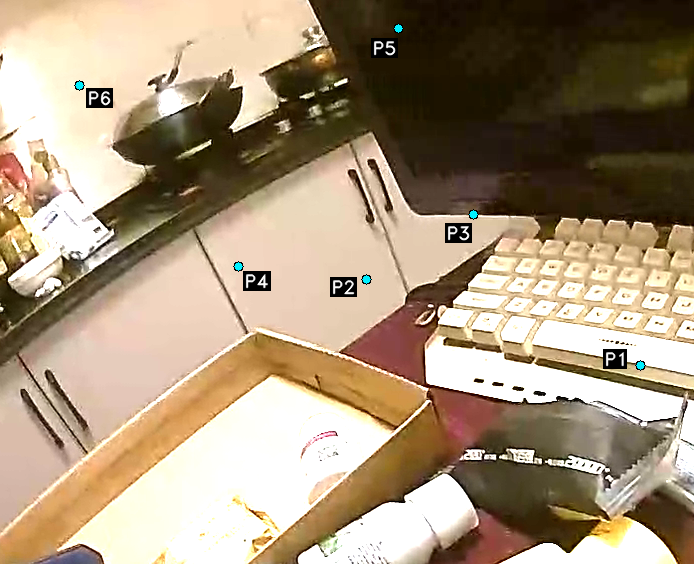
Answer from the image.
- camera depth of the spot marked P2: 136 cm
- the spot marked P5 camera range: 42 cm
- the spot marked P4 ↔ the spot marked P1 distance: 96 cm
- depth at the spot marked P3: 49 cm
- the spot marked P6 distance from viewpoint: 143 cm
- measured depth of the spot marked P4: 118 cm
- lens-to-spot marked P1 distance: 29 cm
